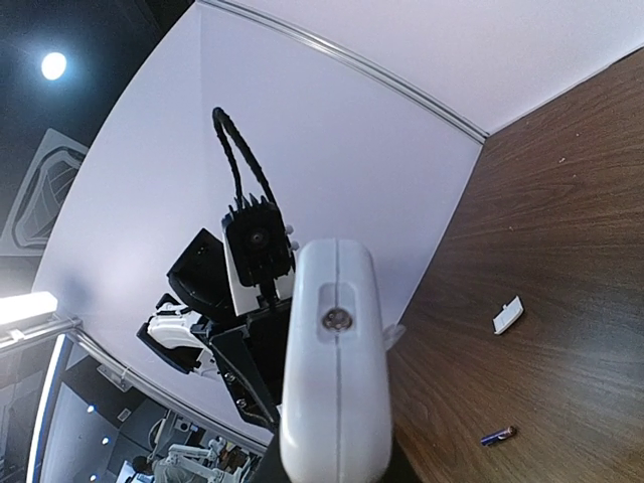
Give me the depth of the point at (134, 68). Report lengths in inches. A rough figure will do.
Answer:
90 in
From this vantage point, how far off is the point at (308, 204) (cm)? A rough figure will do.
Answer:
82 cm
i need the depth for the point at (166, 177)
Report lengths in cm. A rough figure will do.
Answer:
79 cm
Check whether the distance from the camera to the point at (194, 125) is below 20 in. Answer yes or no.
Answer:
No
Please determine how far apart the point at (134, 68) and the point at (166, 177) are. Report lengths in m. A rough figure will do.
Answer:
2.30 m
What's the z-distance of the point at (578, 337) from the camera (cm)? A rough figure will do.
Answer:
27 cm
